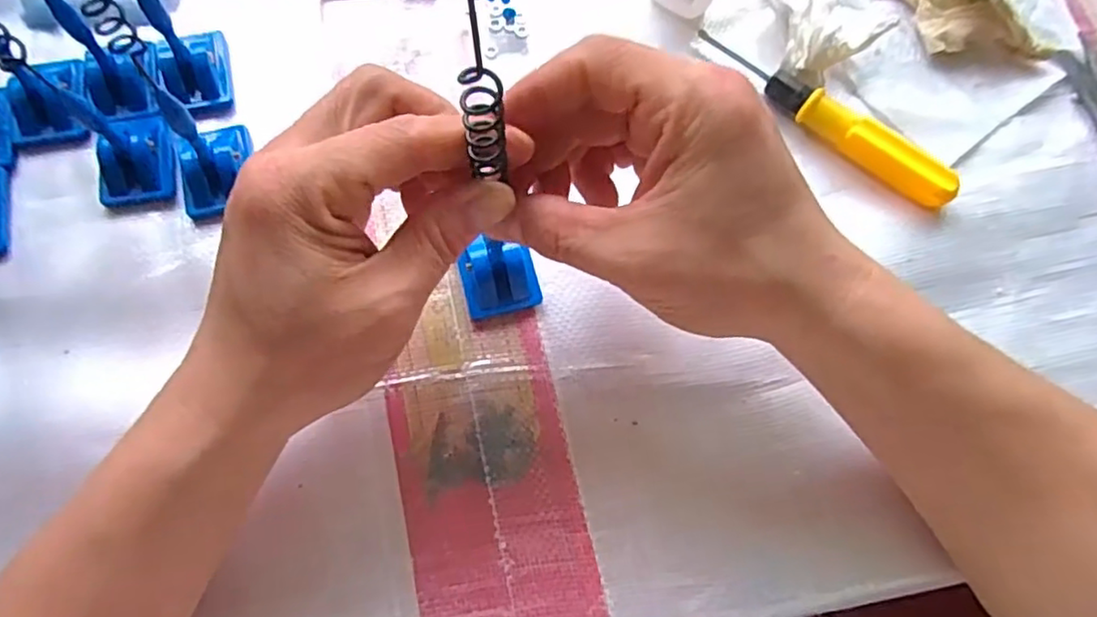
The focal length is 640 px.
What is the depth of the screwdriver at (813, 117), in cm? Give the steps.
Opposite edges: (699, 31), (952, 200)
True size parallel to the image plane ≈ 15.0 cm
Apparent size = √((952 − 699)² + (200 − 31)²) = 304 px
Distance from the camera = focal length × true size / apparent size = 640 × 15.0 / 304 = 31.6 cm
